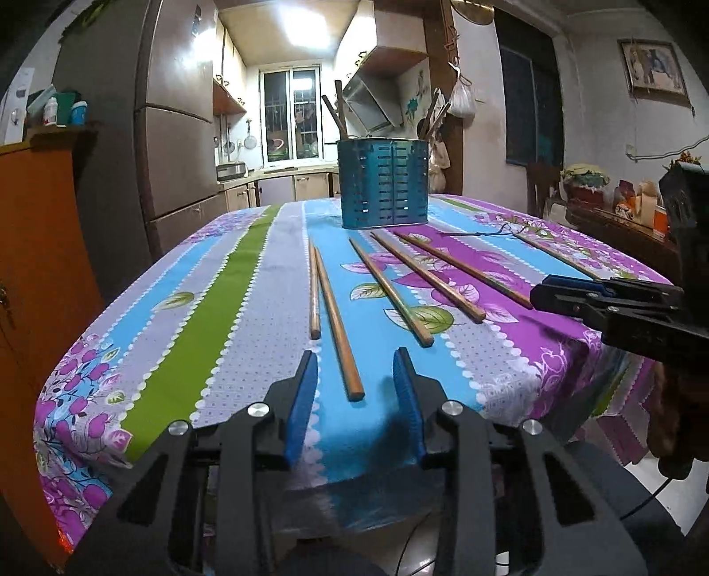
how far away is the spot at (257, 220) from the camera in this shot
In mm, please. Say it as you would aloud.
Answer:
five hundred seven millimetres
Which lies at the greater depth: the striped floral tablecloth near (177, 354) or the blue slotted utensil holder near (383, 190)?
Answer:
the blue slotted utensil holder
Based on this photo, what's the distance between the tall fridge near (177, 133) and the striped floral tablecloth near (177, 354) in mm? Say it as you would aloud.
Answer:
eight hundred ninety-one millimetres
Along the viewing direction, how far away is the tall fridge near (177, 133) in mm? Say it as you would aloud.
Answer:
six hundred forty-one millimetres
